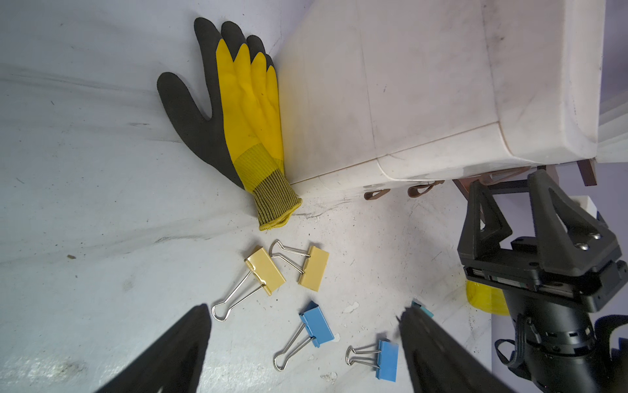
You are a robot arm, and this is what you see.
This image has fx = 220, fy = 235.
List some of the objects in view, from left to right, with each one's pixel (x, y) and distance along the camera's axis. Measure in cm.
yellow black work glove: [241, 139]; 24.4 cm
yellow binder clip: [260, 263]; 25.6 cm
blue binder clip: [312, 319]; 29.3 cm
yellow binder clip: [312, 272]; 30.0 cm
white plastic box: [374, 95]; 18.2 cm
blue binder clip: [386, 364]; 35.3 cm

